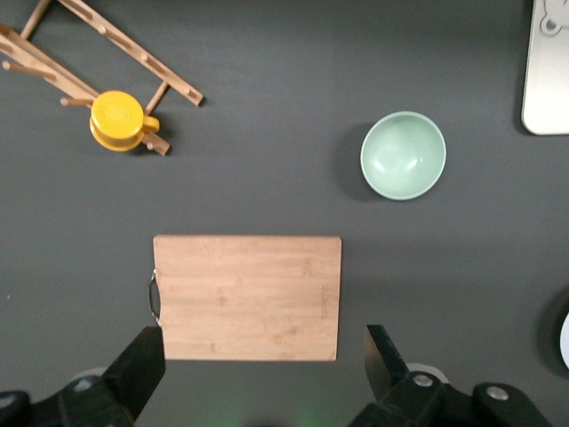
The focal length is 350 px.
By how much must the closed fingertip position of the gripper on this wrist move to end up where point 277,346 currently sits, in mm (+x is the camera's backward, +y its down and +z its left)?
(-477, 179, 7)

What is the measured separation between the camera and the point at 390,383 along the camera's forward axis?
0.11m

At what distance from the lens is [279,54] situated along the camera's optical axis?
1.825 feet

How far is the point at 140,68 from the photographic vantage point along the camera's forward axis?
557mm

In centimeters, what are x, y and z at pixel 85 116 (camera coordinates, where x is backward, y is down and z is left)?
(-57.1, -16.9, 33.7)

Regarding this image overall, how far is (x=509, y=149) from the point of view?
587 millimetres

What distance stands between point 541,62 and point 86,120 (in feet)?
2.48

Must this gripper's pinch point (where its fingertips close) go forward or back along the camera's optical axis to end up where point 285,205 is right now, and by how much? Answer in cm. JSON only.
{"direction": "forward", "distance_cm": 43.8}

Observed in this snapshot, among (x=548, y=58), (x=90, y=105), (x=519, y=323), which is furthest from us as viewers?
(x=519, y=323)

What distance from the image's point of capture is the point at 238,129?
57.8cm

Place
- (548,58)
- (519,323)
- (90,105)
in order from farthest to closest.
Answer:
(519,323) > (548,58) > (90,105)

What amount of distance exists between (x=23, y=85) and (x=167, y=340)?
49.8cm

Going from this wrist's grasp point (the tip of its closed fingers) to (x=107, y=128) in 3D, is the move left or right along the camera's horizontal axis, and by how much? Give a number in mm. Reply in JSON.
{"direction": "left", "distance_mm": 234}

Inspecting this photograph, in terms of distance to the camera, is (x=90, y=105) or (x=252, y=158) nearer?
(x=90, y=105)

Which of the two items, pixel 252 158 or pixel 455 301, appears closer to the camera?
pixel 252 158

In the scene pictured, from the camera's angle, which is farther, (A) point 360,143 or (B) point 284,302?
(B) point 284,302

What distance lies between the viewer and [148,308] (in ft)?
2.08

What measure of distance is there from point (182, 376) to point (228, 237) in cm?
29.8

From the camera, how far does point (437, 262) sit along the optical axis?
2.046 feet

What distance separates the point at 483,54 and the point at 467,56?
0.086 ft

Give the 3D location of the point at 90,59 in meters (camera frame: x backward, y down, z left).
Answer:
(-0.554, -0.256, 0.319)

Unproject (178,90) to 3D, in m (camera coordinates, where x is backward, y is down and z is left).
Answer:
(-0.542, -0.200, 0.172)

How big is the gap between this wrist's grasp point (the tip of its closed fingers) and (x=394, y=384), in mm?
70

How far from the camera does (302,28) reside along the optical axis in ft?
1.80

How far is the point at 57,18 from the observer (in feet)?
1.78

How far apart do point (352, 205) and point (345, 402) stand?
39.2cm

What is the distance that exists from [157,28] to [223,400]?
0.68 metres
